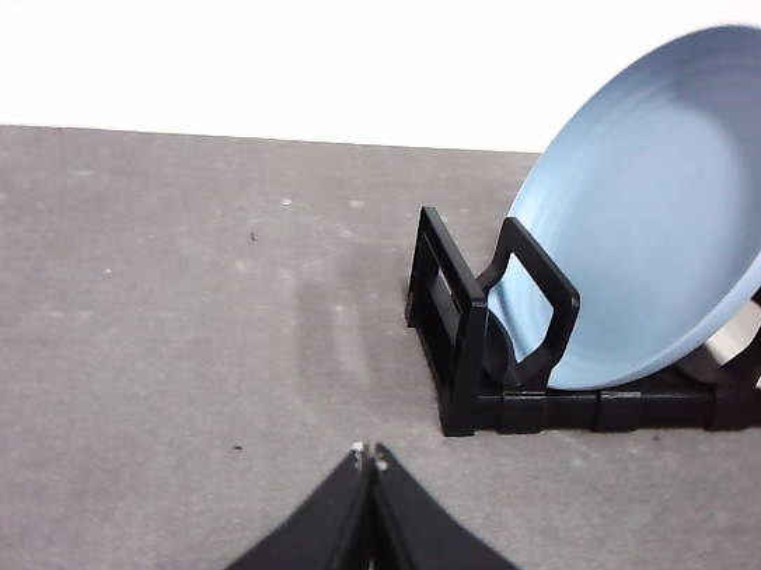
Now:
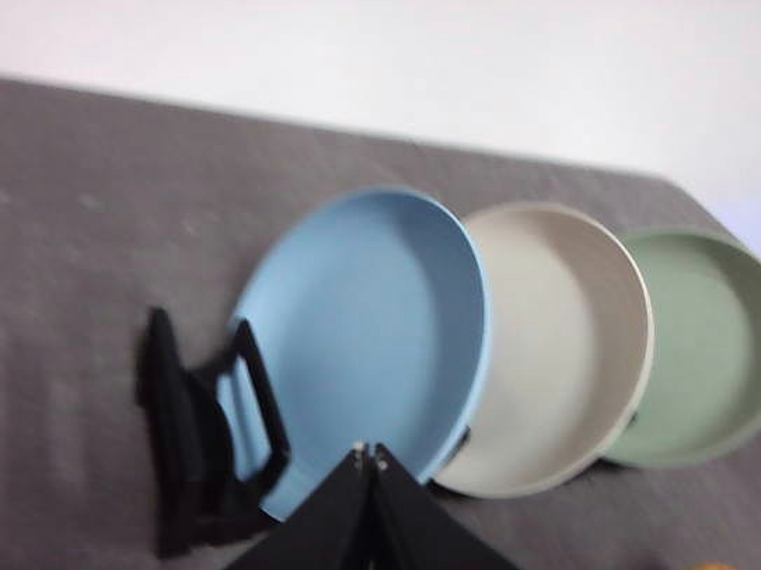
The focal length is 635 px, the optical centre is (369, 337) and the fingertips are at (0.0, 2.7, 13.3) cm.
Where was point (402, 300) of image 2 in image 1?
[699, 160]
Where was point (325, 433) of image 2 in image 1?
[610, 319]
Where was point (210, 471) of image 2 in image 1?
[487, 358]
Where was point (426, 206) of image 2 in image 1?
[730, 34]
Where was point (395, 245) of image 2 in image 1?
[683, 112]
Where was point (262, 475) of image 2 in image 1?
[547, 342]
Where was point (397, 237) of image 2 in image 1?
[684, 102]
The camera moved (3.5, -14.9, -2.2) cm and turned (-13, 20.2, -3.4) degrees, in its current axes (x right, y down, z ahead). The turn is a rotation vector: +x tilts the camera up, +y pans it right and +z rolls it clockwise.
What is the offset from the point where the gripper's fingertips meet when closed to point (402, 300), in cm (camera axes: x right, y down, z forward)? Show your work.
Match in image 1: (699, 160)
Lens distortion: small
Corrected for the turn = (699, 160) rotated by (13, -20.2, 3.4) degrees = (478, 35)
Disparity in y = 35 - 300 = -265 px
Pixels from centre = 35 - 337 = -302 px
Depth = (focal length · move down - pixels from centre · move ahead) / disparity = (635 · (-14.9) - (-302) · (-2.2)) / (-265) = (-9461.5 - 664.4) / (-265) = -10125.9 / (-265) = 38.2 cm
Right of the camera = (x - centre x) · depth / focal length = (402 - 369) · 38.2 / 635 = 2.0 cm
Down from the camera = (y - centre y) · depth / focal length = (300 - 337) · 38.2 / 635 = -2.2 cm
From the fingertips = (right, down, depth) - fingertips = (2.0, -2.2, 38.2) - (0.0, 2.7, 13.3) = (2.0, -4.9, 24.9) cm
Between the fingers? no
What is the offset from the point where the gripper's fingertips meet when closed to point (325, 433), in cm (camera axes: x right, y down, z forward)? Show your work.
Match in image 1: (610, 319)
Lens distortion: small
Corrected for the turn = (610, 319) rotated by (13, -20.2, 3.4) degrees = (383, 184)
Disparity in y = 184 - 433 = -249 px
Pixels from centre = 184 - 337 = -153 px
Depth = (focal length · move down - pixels from centre · move ahead) / disparity = (635 · (-14.9) - (-153) · (-2.2)) / (-249) = (-9461.5 - 336.6) / (-249) = -9798.1 / (-249) = 39.3 cm
Right of the camera = (x - centre x) · depth / focal length = (325 - 369) · 39.3 / 635 = -2.7 cm
Down from the camera = (y - centre y) · depth / focal length = (433 - 337) · 39.3 / 635 = 5.9 cm
From the fingertips = (right, down, depth) - fingertips = (-2.7, 5.9, 39.3) - (0.0, 2.7, 13.3) = (-2.7, 3.2, 26.0) cm
Between the fingers? no
